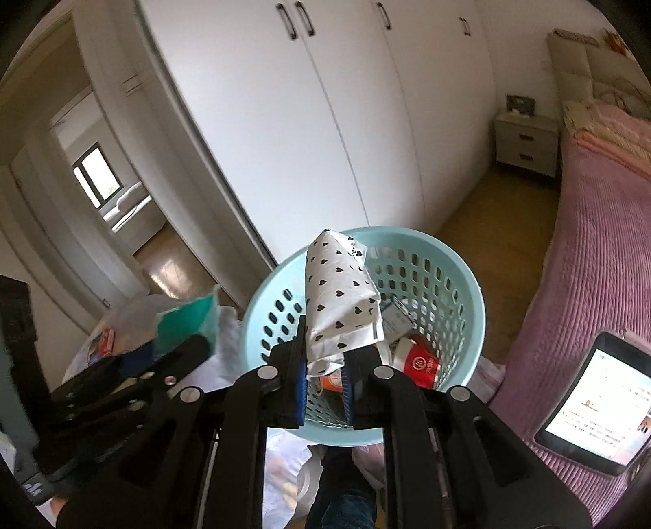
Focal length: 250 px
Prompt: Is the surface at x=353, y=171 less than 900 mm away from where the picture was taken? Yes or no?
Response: yes

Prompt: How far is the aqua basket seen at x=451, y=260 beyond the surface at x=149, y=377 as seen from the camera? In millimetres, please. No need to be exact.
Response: 154 mm

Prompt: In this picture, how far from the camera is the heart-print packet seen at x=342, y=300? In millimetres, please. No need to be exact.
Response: 97 mm

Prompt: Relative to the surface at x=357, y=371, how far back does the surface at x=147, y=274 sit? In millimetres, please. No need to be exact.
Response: 2300 mm

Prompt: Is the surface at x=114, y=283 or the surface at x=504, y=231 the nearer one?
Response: the surface at x=504, y=231

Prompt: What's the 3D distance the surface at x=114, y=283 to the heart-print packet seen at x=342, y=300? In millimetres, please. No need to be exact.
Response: 2623 mm

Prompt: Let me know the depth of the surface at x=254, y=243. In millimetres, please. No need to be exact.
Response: 663 mm

